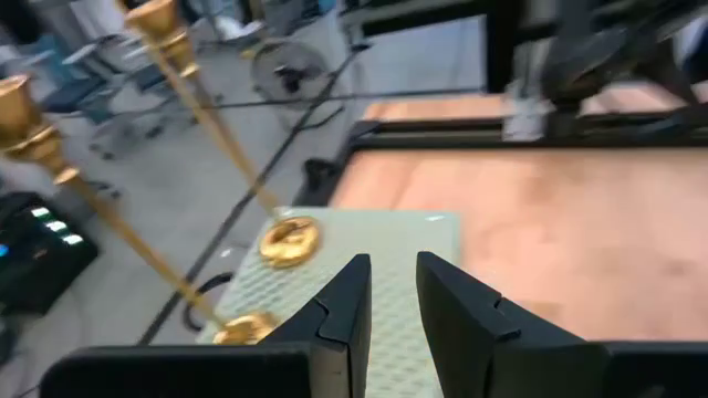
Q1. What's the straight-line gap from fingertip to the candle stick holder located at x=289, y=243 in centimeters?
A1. 26.9 centimetres.

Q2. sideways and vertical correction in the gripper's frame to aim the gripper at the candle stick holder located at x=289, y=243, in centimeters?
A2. Left: 8.0 centimetres and down: 10.9 centimetres.

